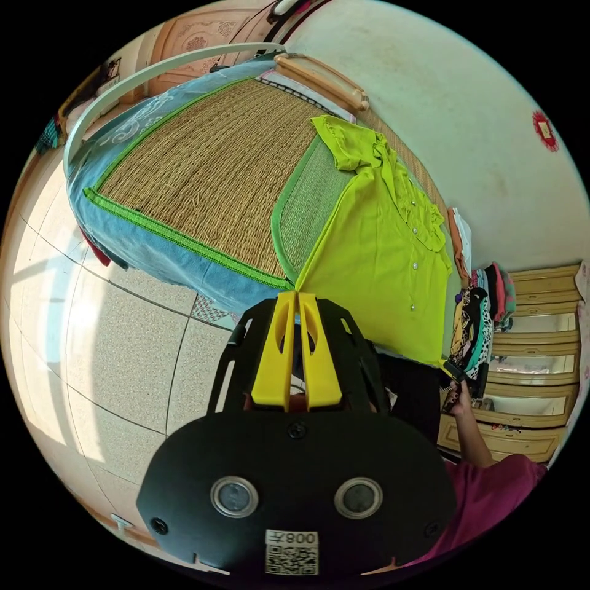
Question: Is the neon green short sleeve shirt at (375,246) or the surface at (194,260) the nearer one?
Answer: The surface at (194,260), it seems.

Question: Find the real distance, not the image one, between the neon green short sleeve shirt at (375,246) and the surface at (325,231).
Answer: It's about 17.2 centimeters.

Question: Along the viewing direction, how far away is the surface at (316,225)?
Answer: I'd estimate 29.0 centimeters.

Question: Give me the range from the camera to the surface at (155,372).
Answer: 58.8 centimeters from the camera.

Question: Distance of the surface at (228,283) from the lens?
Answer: Roughly 24.4 centimeters.

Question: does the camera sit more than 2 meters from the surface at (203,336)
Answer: no

